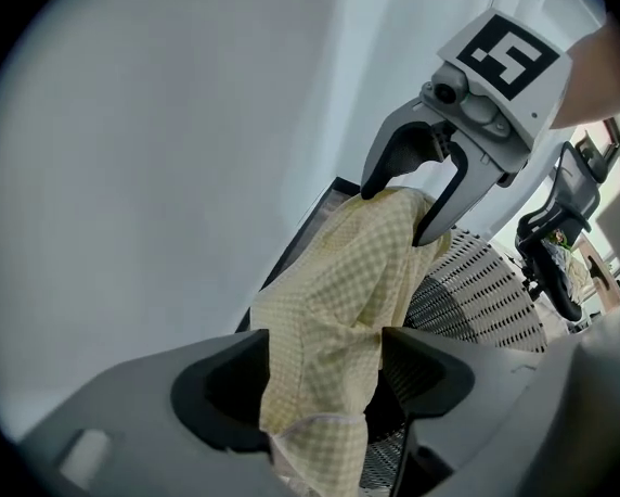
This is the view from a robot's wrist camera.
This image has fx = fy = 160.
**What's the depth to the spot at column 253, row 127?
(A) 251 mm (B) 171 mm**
B

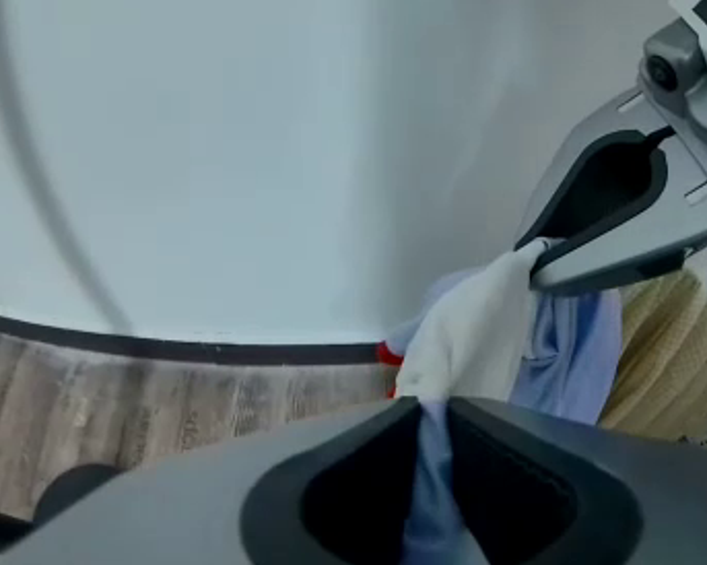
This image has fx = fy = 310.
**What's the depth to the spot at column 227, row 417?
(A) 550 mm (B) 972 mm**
A

